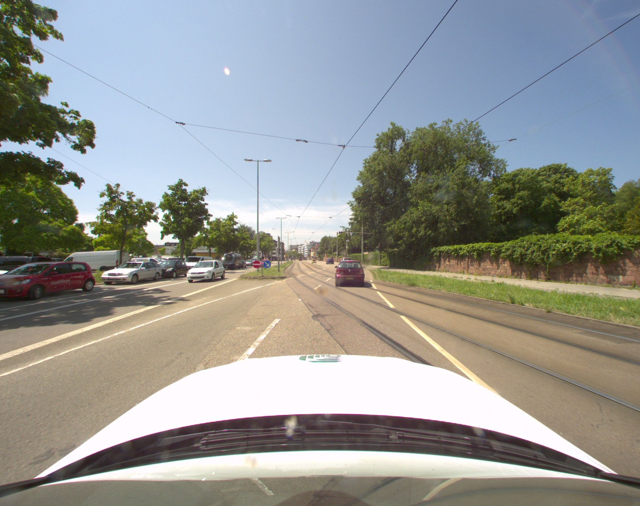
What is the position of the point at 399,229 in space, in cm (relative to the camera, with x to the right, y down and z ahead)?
(859, -246, 2812)

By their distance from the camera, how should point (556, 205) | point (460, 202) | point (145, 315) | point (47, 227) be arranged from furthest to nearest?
point (556, 205)
point (47, 227)
point (460, 202)
point (145, 315)

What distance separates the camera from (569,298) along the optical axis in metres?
7.88

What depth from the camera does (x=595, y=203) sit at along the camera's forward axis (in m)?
48.8

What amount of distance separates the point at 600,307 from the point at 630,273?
7591 mm

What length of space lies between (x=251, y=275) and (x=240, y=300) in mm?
11127

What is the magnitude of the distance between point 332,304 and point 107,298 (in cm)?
894

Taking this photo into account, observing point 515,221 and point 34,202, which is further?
point 515,221

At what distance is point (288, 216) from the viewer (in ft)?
79.8

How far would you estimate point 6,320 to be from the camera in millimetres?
6535

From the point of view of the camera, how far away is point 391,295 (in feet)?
34.0

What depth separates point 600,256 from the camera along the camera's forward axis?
11901 mm

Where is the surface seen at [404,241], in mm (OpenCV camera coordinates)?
(9338, -1193, 28591)

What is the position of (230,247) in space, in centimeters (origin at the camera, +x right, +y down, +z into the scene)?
(-1691, -107, 4816)

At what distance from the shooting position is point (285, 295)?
35.0 ft

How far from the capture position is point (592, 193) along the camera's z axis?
47370mm

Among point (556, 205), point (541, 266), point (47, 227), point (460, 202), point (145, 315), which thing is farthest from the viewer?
point (556, 205)

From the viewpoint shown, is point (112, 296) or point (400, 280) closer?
point (112, 296)

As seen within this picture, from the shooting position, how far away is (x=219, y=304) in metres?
8.29

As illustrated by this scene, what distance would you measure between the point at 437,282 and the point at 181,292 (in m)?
12.3

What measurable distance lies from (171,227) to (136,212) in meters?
6.39

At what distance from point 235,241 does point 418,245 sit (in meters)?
32.1

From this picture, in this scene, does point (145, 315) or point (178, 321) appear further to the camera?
point (145, 315)
